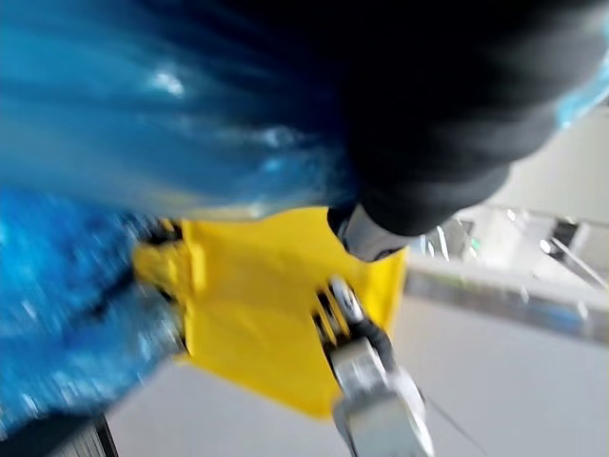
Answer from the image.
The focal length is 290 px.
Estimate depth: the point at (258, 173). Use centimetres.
Around 10.3 cm.
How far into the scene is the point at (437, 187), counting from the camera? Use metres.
Around 0.069 m.
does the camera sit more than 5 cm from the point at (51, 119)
Yes.
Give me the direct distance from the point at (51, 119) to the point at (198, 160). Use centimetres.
Around 4.0 cm.
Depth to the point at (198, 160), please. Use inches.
Around 3.8 in.
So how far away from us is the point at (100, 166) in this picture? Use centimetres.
Around 9.9 cm.
